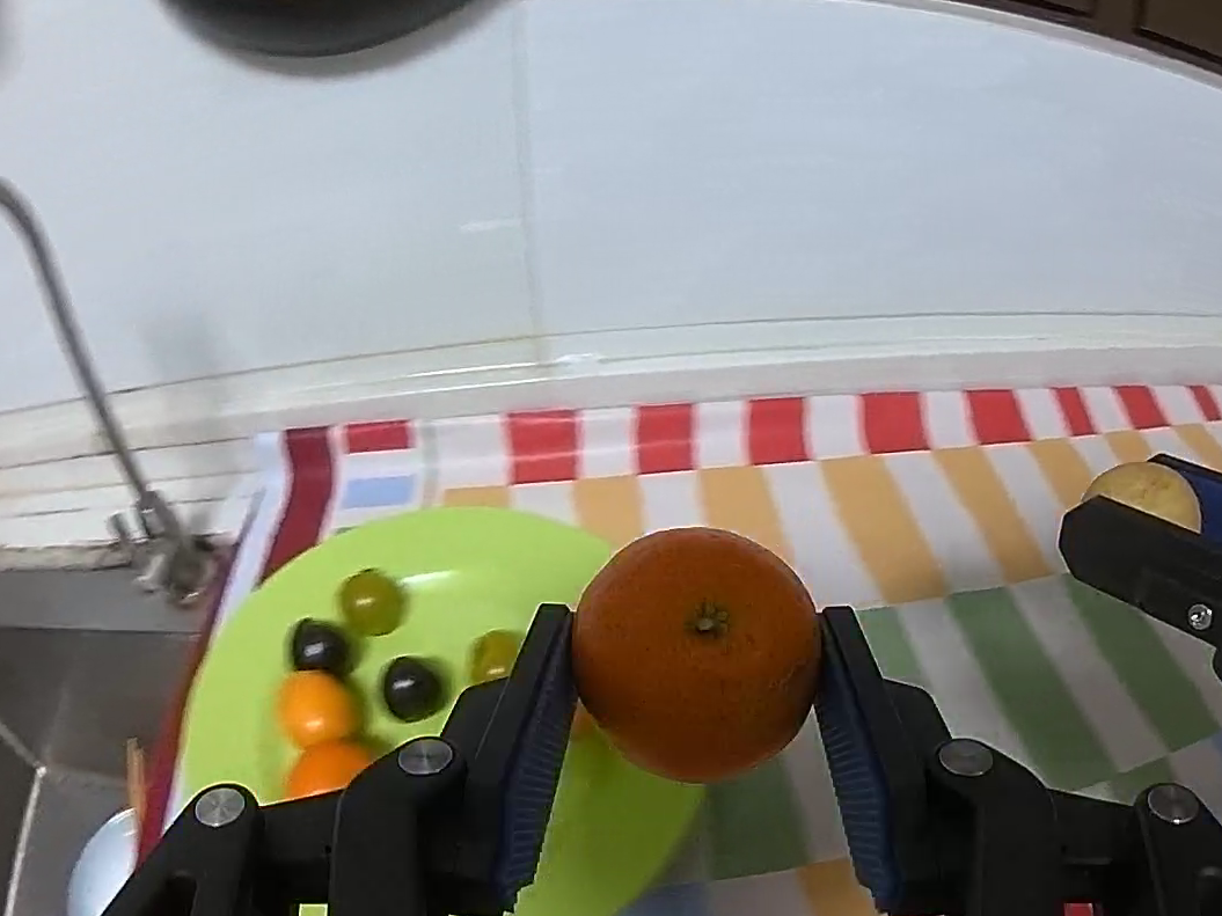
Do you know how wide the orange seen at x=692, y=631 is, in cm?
3.9
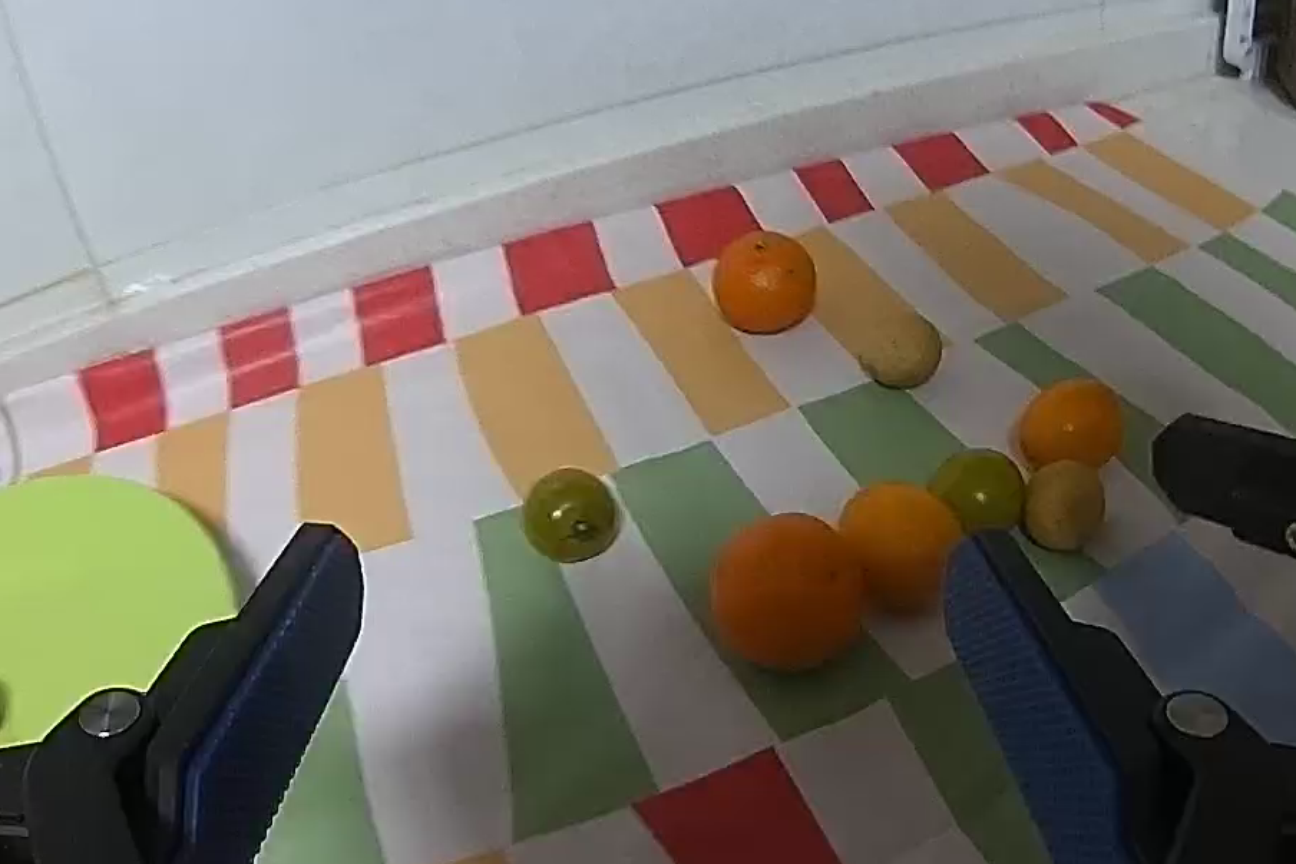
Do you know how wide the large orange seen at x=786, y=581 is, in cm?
3.8
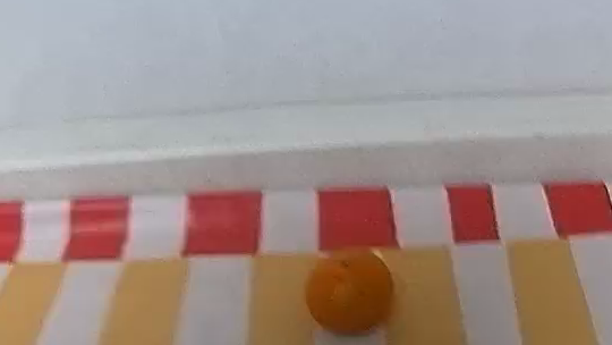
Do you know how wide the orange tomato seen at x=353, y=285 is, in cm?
4.0
